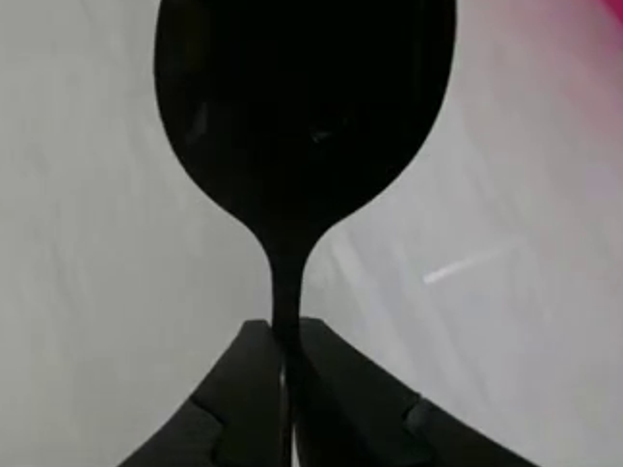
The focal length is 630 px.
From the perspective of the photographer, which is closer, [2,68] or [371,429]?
[371,429]

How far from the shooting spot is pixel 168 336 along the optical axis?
29.3 centimetres

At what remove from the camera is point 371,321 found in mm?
299

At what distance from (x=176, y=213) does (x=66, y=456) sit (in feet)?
0.420

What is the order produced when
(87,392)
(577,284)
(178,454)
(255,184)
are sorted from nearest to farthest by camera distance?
(178,454)
(255,184)
(87,392)
(577,284)

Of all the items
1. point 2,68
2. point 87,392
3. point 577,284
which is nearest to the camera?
point 87,392

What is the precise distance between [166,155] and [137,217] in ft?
0.121

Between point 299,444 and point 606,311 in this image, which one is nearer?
point 299,444

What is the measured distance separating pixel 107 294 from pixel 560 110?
24.6 centimetres

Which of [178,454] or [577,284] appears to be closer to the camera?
[178,454]

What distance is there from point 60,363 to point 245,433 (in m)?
0.254

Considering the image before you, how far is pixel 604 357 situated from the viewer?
29.7 centimetres

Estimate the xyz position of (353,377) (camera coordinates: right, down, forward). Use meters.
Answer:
(0.005, 0.019, 0.083)

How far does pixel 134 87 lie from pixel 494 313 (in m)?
0.219

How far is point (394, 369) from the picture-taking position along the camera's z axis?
0.292m

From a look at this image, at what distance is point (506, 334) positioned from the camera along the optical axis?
0.299m

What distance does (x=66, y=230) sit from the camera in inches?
12.18

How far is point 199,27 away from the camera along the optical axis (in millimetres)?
77

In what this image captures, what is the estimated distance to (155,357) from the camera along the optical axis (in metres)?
0.290

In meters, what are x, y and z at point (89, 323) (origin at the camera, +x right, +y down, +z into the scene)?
(-0.109, 0.044, 0.294)

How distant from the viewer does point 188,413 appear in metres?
0.069

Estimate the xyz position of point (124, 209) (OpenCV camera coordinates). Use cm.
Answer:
(-9.8, -1.2, 31.4)

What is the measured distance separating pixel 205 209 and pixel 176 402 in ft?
0.316
